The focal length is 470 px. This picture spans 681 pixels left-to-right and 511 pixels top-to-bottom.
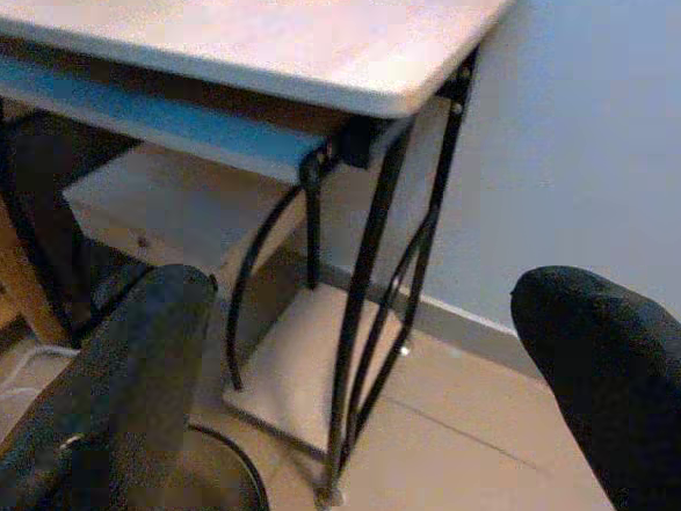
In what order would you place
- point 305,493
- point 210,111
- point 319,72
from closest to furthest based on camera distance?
point 319,72 → point 210,111 → point 305,493

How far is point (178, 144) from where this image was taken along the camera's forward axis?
329mm

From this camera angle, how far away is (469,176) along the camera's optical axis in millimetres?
726

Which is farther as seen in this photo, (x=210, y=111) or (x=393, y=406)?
(x=393, y=406)

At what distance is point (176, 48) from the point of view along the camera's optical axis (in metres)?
0.290

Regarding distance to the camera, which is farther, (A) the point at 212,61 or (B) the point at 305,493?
(B) the point at 305,493

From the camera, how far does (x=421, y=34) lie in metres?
0.325

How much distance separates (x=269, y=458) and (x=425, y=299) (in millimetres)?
413

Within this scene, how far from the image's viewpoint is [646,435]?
69 mm

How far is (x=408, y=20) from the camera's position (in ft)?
1.145

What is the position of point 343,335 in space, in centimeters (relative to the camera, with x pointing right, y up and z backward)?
(0.4, -8.9, -53.0)

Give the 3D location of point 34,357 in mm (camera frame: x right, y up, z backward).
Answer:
(-590, -197, -898)

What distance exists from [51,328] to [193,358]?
3.153 ft

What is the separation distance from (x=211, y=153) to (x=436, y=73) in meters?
0.156

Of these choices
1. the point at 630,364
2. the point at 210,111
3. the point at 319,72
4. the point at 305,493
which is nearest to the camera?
the point at 630,364

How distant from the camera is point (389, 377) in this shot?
0.942 m

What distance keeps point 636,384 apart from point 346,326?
0.459m

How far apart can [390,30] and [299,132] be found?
0.098 metres

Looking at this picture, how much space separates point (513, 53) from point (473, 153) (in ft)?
0.499

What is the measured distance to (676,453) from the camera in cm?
6.5

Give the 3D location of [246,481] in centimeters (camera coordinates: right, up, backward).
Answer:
(-12.7, -30.6, -64.1)

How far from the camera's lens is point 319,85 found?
0.261m

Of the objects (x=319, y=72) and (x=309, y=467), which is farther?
(x=309, y=467)
